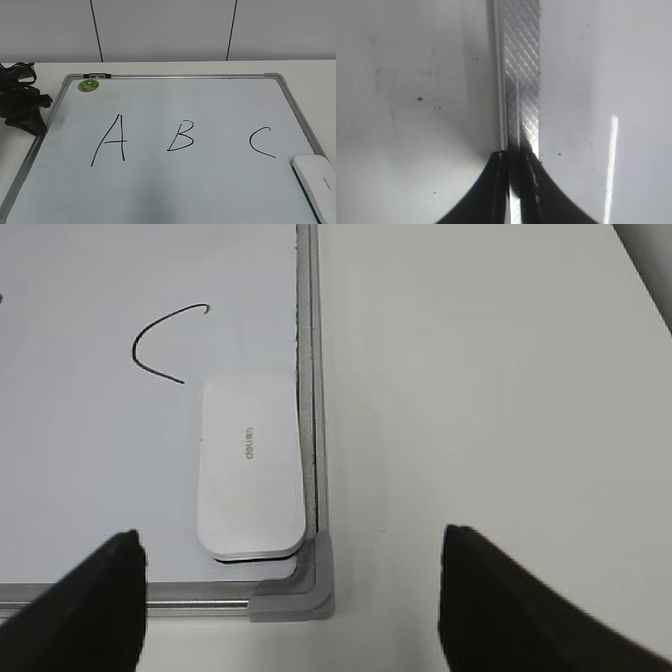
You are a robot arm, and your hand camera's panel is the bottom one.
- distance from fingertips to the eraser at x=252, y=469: 246 mm
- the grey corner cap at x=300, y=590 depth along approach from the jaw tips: 162 mm
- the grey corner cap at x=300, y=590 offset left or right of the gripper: right by 8 mm
